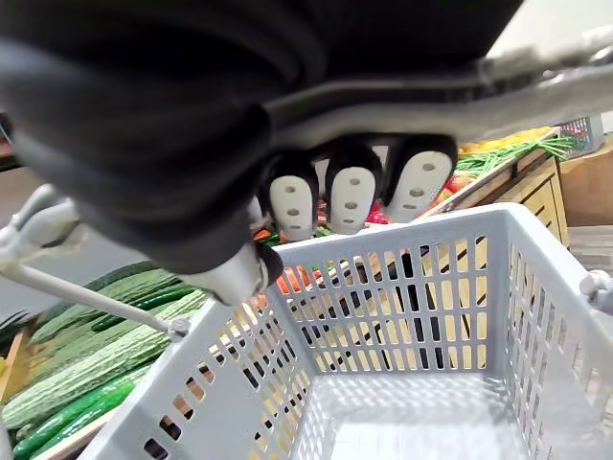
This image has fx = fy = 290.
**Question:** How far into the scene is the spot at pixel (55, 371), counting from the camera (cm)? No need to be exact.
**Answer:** 56 cm

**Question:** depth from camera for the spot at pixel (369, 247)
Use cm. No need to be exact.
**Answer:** 28 cm

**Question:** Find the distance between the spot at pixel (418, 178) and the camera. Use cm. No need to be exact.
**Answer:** 8 cm

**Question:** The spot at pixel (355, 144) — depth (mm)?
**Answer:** 81 mm

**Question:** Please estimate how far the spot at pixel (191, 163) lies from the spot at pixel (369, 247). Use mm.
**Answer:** 240 mm

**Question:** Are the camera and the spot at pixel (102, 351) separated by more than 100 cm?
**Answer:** no

